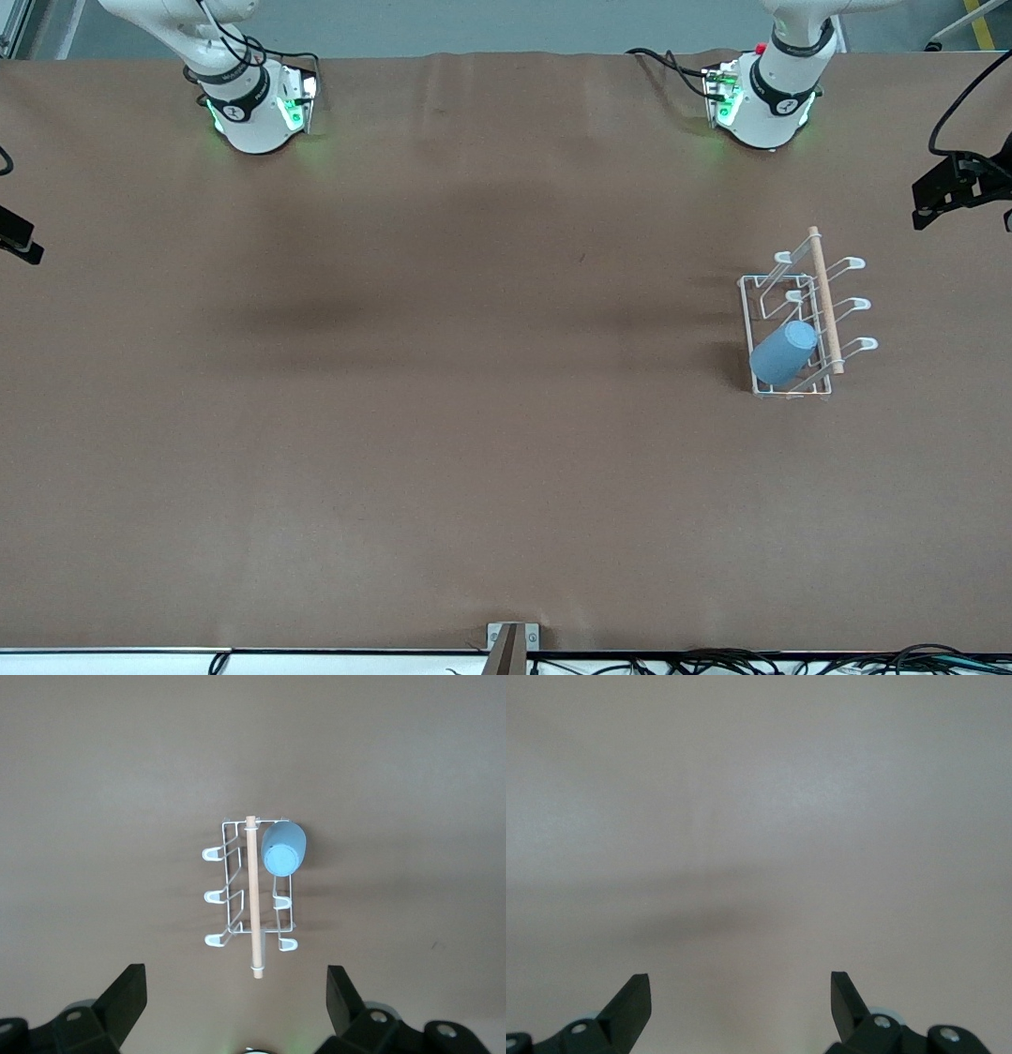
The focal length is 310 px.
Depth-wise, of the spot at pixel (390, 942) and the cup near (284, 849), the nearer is the cup near (284, 849).
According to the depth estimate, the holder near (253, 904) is forty-six centimetres from the camera.
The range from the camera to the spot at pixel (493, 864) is sixty centimetres.
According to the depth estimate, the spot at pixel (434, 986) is sixty-five centimetres from the camera.
